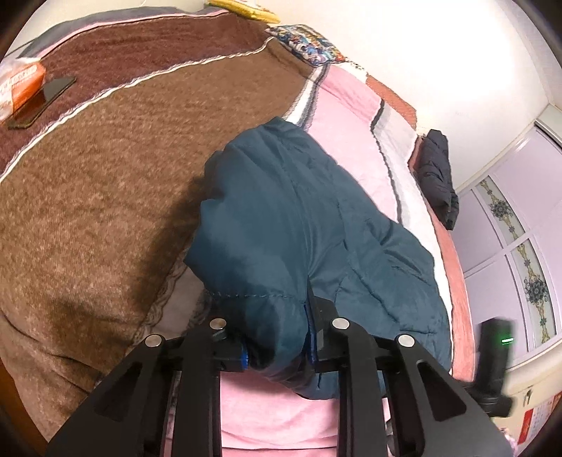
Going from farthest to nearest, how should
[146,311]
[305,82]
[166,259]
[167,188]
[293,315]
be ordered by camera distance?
[305,82] → [167,188] → [166,259] → [146,311] → [293,315]

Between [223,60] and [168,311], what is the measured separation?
2.140 ft

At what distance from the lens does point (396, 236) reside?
0.846 ft

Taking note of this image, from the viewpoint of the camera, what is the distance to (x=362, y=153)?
0.613 m

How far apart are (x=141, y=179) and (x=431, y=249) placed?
2.556 ft

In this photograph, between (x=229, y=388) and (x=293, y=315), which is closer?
(x=293, y=315)

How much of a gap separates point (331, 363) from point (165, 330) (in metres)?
0.155

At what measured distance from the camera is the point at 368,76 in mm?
1062

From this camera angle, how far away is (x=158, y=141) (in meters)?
0.237

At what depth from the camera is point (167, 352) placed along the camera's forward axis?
0.063 metres

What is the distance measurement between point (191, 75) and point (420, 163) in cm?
123.7

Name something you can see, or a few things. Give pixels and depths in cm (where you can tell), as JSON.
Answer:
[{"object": "jacket", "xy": [308, 225]}, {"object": "phone", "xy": [42, 100]}, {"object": "orange packet", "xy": [17, 82]}, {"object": "brown blanket", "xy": [105, 168], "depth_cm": 18.2}, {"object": "dark garment", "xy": [438, 175], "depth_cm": 92.8}]

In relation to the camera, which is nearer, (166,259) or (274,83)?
(166,259)

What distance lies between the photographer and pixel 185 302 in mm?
179

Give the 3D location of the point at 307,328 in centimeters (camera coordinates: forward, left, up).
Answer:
(8.2, -1.2, -3.9)

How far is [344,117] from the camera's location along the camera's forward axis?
0.763 meters

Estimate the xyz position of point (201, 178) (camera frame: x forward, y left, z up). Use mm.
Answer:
(249, 92, 65)

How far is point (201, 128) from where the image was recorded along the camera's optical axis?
291 millimetres
